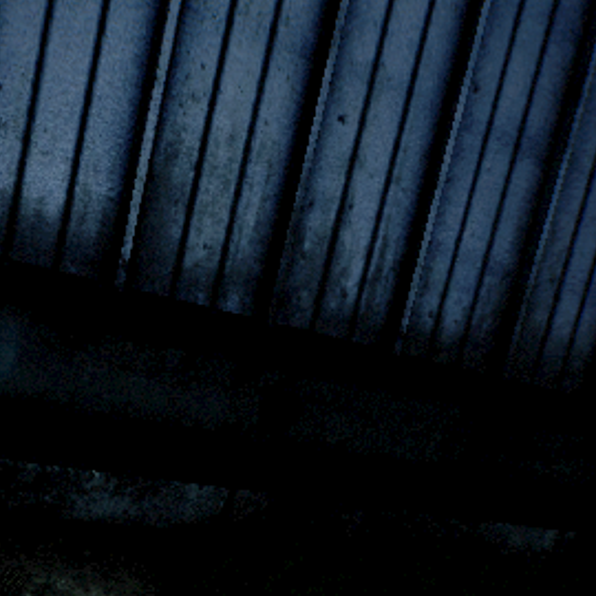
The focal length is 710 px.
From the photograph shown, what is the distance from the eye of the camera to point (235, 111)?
6.36 metres

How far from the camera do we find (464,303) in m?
7.73

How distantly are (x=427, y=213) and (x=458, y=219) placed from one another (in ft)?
1.49

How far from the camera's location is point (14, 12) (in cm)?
544

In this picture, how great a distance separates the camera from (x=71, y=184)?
567cm

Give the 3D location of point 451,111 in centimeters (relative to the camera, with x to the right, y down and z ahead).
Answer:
(136, -165, 743)

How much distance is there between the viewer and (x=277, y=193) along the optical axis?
659 centimetres

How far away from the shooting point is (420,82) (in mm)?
7300

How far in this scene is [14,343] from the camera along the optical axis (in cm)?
556

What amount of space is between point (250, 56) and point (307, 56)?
551 mm

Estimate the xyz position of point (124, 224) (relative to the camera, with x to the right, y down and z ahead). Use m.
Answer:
(-1.45, -0.57, 5.84)

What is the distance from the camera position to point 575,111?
8.14 metres

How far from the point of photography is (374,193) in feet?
23.3

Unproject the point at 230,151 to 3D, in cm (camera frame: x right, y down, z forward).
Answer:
(-63, -119, 636)
